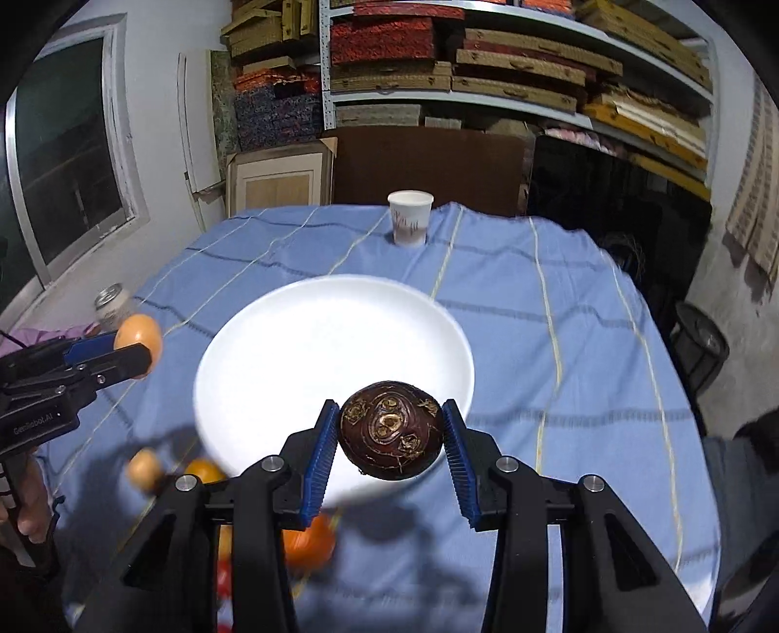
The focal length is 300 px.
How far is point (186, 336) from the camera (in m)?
0.333
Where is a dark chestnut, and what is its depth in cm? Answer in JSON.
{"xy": [390, 429], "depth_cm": 10.7}
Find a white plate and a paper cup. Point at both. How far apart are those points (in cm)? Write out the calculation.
White plate: pixel (312, 341), depth: about 31.5 cm
Paper cup: pixel (409, 207), depth: about 43.5 cm
Difference in the image plane: about 23.1 cm
Depth difference = 43.5 - 31.5 = 12.0 cm
Straight-line distance = sqrt(difference in the image plane^2 + depth difference^2) = sqrt(23.1^2 + 12.0^2) = 26.0 cm
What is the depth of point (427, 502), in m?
0.196
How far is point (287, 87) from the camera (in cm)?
115.8
